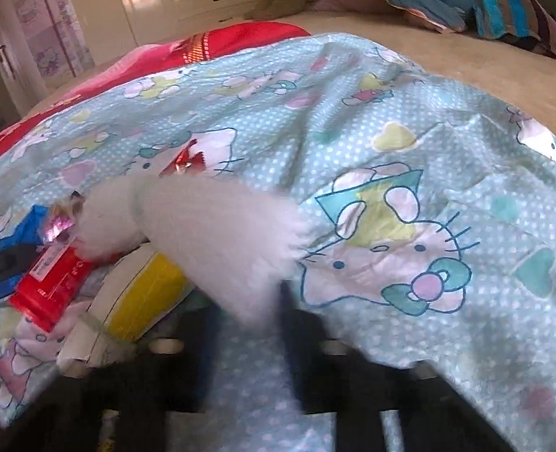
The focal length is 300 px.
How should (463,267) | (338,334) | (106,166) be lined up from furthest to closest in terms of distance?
(106,166), (463,267), (338,334)

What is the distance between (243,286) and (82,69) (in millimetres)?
3626

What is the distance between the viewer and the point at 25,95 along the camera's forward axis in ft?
5.996

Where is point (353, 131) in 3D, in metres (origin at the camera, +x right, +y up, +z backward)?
(0.056, 0.068, -0.207)

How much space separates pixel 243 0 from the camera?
6.775 feet

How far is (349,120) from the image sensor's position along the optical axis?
220 mm

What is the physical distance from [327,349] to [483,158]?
0.177 m

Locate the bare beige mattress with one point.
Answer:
(497, 76)

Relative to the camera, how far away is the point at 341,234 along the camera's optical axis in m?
0.179

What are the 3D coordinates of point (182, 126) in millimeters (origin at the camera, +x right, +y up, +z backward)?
(-94, 99, -278)

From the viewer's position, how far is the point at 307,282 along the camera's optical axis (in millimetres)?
135

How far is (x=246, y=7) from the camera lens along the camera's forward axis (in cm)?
211.4

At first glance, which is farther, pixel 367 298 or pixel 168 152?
pixel 168 152

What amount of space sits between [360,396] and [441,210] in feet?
0.426

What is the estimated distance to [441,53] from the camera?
0.486 metres

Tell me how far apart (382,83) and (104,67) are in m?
1.303

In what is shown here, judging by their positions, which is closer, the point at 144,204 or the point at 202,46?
the point at 144,204

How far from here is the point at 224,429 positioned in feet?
0.307
